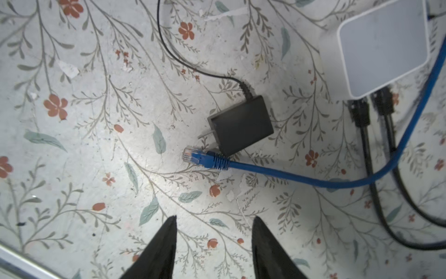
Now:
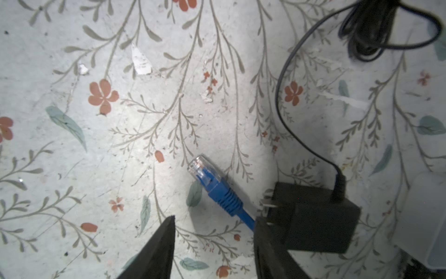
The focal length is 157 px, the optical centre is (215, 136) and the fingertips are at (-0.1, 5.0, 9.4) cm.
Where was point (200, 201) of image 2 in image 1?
[166, 145]
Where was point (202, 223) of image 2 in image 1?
[178, 161]
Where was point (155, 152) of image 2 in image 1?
[114, 127]
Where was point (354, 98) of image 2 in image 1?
[233, 9]
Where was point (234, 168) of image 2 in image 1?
[177, 108]
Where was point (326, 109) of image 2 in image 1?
[217, 28]
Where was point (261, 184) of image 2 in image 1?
[203, 108]
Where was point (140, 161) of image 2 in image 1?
[107, 138]
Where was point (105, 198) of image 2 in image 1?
[98, 178]
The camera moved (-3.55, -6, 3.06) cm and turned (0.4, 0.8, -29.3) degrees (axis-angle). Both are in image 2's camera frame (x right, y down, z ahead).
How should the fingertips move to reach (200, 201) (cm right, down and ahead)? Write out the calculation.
Same point in image 1: (166, 145)
Lens distortion: small
Without the rotation = (166, 145) rotated by (-0.4, -0.8, 29.3) degrees = (165, 120)
Disparity in y = 120 - 201 = -81 px
Pixels from centre = 120 - 136 = -16 px
Depth = (focal length * move down - pixels from centre * move ahead) / disparity = (157 * (-6) - (-16) * 3.06) / (-81) = (-942 - (-48.96)) / (-81) = -893.04 / (-81) = 11.0 cm
Right of the camera ~ -1.0 cm
Down from the camera ~ 4.3 cm
Offset = (right, down, depth) - fingertips = (-1.0, 4.3, 11.0) - (-0.1, 5.0, 9.4) = (-0.9, -0.7, 1.6) cm
Is that point where the fingertips would close? no
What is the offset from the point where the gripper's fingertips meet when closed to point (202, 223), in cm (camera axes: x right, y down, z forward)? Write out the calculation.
Same point in image 1: (178, 161)
Lens distortion: small
Without the rotation = (178, 161) rotated by (-0.4, -0.8, 29.3) degrees = (168, 140)
Disparity in y = 140 - 223 = -83 px
Pixels from centre = 140 - 136 = 4 px
Depth = (focal length * move down - pixels from centre * move ahead) / disparity = (157 * (-6) - 4 * 3.06) / (-83) = (-942 - 12.24) / (-83) = -954.24 / (-83) = 11.5 cm
Right of the camera ~ -0.9 cm
Down from the camera ~ 6.0 cm
Offset = (right, down, depth) - fingertips = (-0.9, 6.0, 11.5) - (-0.1, 5.0, 9.4) = (-0.8, 1.0, 2.1) cm
Is that point where the fingertips would close? maybe
